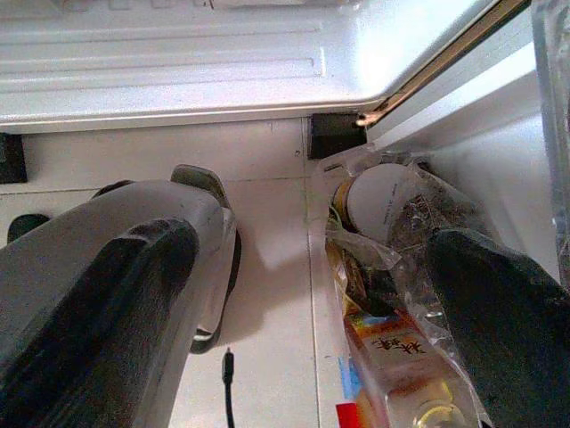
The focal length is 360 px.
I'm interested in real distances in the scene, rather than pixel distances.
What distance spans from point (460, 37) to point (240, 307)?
46.6 centimetres

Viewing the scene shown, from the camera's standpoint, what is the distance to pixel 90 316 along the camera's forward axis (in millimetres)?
60

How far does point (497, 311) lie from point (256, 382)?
0.56m

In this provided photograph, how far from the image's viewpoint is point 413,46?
317 mm

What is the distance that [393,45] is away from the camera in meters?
0.36

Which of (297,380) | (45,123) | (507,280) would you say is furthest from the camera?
(297,380)

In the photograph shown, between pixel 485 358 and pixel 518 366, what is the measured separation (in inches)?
0.40

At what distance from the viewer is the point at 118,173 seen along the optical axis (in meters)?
0.54

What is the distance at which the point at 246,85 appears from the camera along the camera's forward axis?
440 mm

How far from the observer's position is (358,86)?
436 mm

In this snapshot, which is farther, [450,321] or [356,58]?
[356,58]

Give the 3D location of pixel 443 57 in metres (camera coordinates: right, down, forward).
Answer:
(0.120, -0.113, 0.268)

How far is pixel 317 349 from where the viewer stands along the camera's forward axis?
22.69 inches

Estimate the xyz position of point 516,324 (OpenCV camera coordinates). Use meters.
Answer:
(0.044, 0.022, 0.069)

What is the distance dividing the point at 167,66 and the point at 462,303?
42.8cm

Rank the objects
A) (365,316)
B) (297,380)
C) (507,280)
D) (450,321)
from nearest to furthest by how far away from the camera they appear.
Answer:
(507,280) → (450,321) → (365,316) → (297,380)

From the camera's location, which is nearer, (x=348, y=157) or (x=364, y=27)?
(x=364, y=27)

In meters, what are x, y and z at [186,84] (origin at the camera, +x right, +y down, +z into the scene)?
(-0.116, -0.151, 0.434)

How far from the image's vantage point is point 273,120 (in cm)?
54.2

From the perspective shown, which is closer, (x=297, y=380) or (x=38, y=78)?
(x=38, y=78)

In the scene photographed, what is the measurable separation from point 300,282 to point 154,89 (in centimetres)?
34.7

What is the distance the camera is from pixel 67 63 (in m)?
0.42
